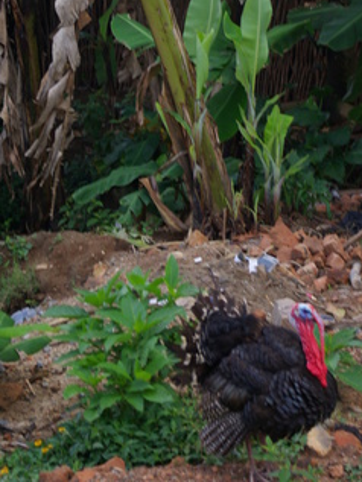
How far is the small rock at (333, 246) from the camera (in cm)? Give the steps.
Edges: (324, 237), (344, 256)
Actual size ≈ 16.9 cm
Size in the image = sqrt((344 - 324)^2 + (256 - 237)^2) = 28 px
Focal length ≈ 1660 px
Distance = focal length * actual size / size in the image = 1660 * 16.9 / 28 = 1001.9 cm
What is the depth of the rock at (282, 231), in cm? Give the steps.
Edges: (273, 225), (293, 247)
Actual size ≈ 18.1 cm
Size in the image = sqrt((293 - 273)^2 + (247 - 225)^2) = 30 px
Distance = focal length * actual size / size in the image = 1660 * 18.1 / 30 = 1001.5 cm
